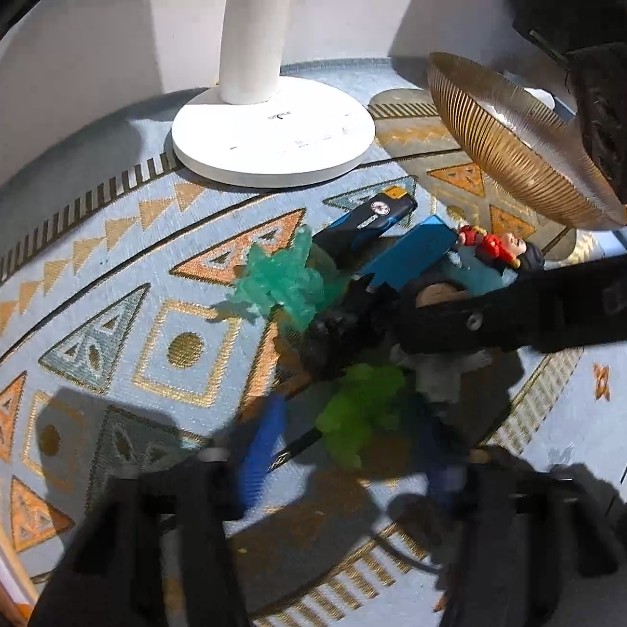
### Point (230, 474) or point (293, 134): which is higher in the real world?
point (230, 474)

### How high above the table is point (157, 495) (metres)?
0.055 m

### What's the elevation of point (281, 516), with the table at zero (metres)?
0.000 m

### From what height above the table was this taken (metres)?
0.135 m

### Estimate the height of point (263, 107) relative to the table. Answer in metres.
0.017 m

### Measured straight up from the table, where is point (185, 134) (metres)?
0.018 m

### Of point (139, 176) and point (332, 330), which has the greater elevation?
point (332, 330)

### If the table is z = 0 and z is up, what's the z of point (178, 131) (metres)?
0.018 m

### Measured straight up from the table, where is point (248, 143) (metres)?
0.017 m

